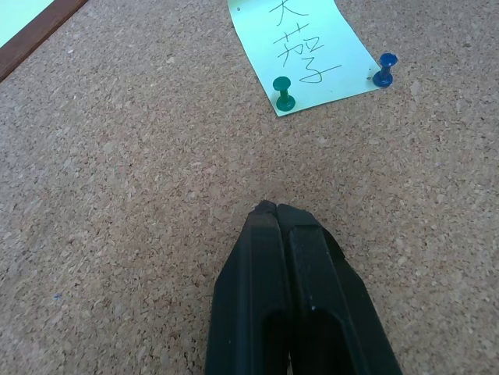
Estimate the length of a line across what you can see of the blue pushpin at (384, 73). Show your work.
Actual span: about 1.3 cm
Endpoints: (380, 87), (391, 54)
Apparent span = sqrt((391 - 380)^2 + (87 - 54)^2) = 35 px
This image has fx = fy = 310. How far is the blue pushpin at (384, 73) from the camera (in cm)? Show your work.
Depth = focal length * actual span / apparent span = 310 * 1.3 / 35 = 11.5 cm
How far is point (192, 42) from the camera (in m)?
0.15
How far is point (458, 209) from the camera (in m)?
0.10
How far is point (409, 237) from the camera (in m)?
0.10
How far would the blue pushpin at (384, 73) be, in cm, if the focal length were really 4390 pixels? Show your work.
Depth = focal length * actual span / apparent span = 4390 * 1.3 / 35 = 163.1 cm
